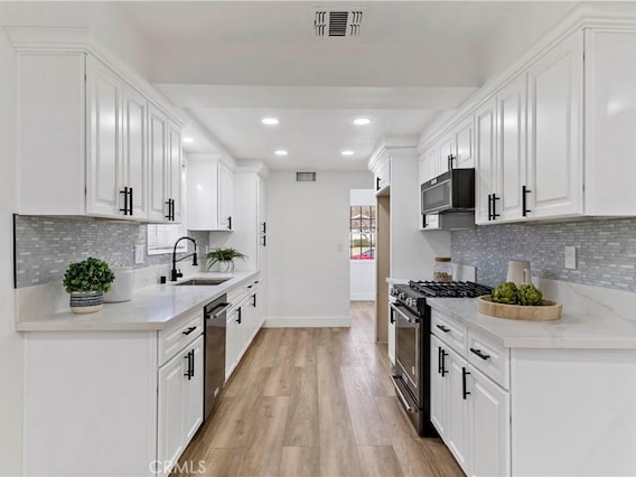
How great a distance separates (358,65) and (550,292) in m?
1.76

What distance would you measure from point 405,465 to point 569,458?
3.11 ft

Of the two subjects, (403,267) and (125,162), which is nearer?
(125,162)

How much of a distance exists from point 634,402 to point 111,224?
9.90 ft

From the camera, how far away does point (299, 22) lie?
2036mm

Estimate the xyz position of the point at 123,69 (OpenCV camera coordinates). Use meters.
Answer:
(-1.02, -0.89, 1.99)

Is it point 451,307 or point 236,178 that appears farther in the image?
point 236,178

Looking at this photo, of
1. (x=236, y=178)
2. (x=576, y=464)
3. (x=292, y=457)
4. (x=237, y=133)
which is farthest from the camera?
(x=236, y=178)

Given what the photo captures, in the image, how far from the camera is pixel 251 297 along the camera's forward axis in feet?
14.5

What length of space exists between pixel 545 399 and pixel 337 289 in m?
4.29

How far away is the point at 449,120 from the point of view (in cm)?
291

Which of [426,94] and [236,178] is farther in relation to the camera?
[236,178]

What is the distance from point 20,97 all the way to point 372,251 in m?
7.11

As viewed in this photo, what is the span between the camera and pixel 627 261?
5.41 ft

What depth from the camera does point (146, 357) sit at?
5.92 feet

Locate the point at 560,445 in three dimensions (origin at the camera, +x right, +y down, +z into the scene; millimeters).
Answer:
(976, 831, 1483)

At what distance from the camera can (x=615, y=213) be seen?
151 cm

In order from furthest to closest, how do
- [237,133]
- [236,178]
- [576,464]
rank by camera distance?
[236,178] > [237,133] > [576,464]

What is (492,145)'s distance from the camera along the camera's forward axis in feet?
7.40

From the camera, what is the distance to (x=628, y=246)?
5.42 feet

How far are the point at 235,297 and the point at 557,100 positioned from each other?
2935 millimetres

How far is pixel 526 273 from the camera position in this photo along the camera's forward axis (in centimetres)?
222

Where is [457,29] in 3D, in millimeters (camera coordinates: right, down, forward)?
(791, -1183, 2101)
